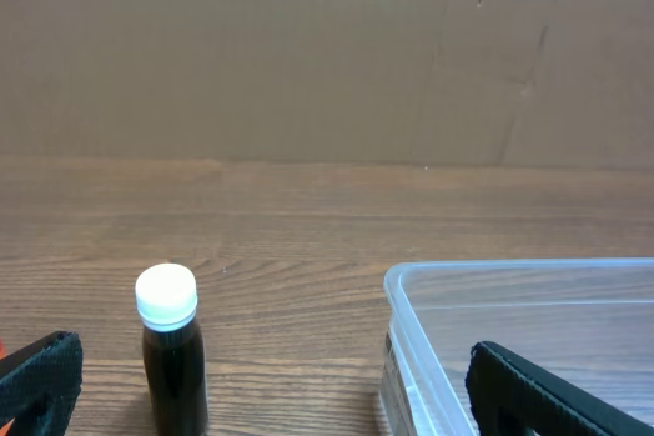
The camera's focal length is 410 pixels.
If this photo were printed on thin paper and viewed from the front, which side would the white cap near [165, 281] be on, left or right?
left

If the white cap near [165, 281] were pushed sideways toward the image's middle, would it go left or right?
right

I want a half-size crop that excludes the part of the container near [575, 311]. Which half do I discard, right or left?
right

